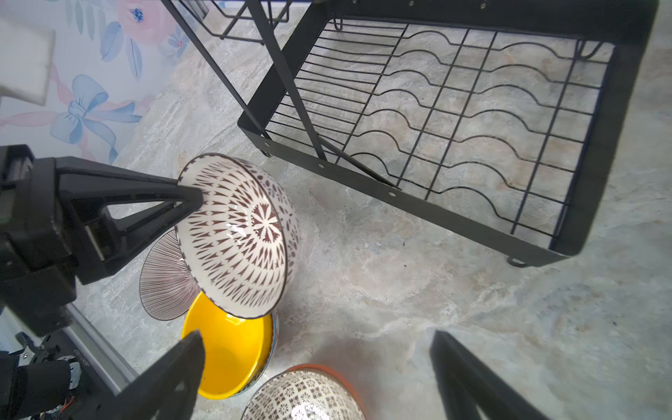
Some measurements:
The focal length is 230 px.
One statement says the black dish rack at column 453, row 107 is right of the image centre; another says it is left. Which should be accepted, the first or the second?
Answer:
the first
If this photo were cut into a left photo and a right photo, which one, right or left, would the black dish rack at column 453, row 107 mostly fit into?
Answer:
right
